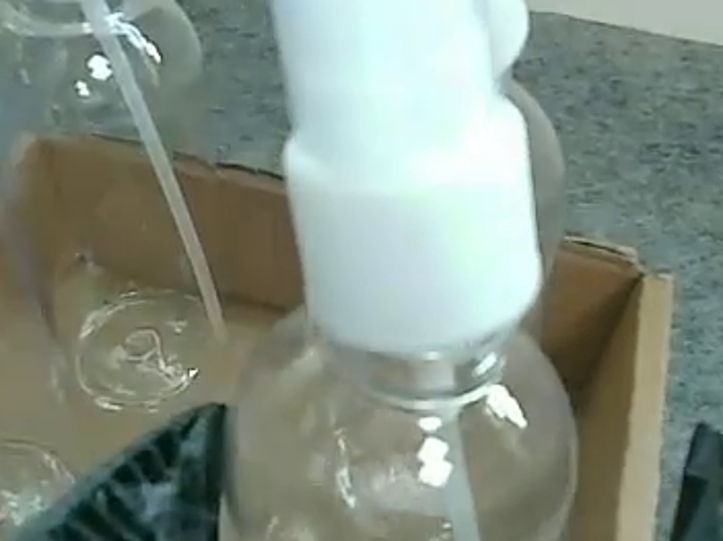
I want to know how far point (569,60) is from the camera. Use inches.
12.6

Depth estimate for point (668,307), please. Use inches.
7.3

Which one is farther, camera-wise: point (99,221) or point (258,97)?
point (258,97)

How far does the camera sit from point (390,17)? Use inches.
3.1

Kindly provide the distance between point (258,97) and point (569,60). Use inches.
4.2

